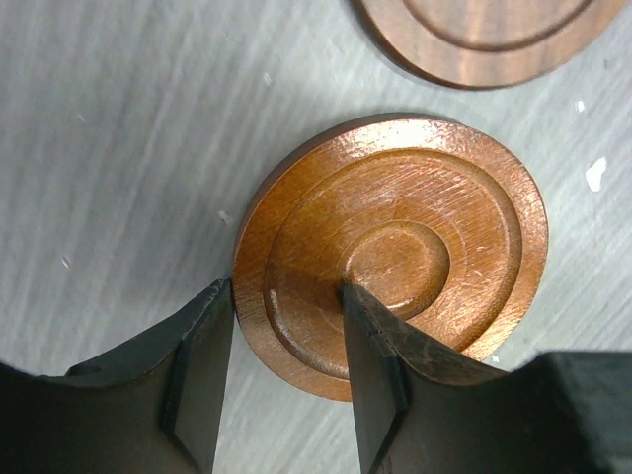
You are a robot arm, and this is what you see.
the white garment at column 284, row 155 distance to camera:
not in view
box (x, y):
box not visible
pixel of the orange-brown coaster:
column 410, row 238
